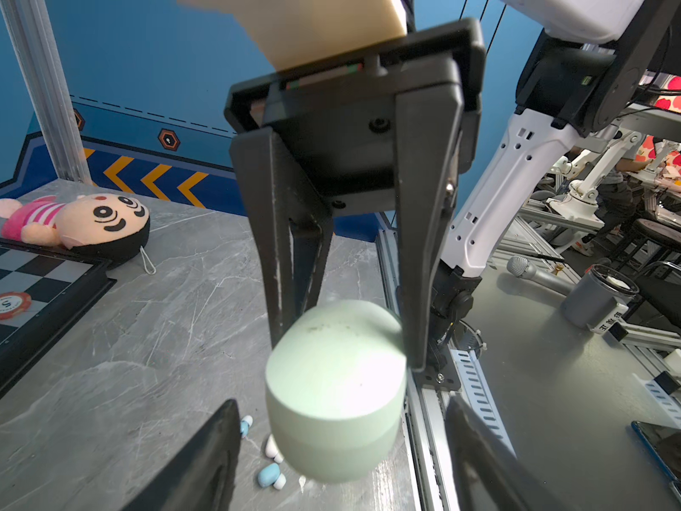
How far from the camera would you say the red chip at <4, 306> is? In millimetres, please. Format: JSON

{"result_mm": 329}

Estimate depth: the spot at pixel <334, 94>. In millimetres, please. Format: JSON

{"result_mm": 100}

For this image, determine the depth of the spot at pixel <126, 311>. In millimetres, please. Format: JSON

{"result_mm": 404}

Depth-wise, how much farther is the spot at pixel <72, 82> than the spot at pixel <412, 271>? In millimetres, please. Format: JSON

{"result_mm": 488}

How far apart, point to point, are the spot at pixel <337, 460> and the red chip at <4, 306>? In millimetres, please. Format: JSON

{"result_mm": 460}

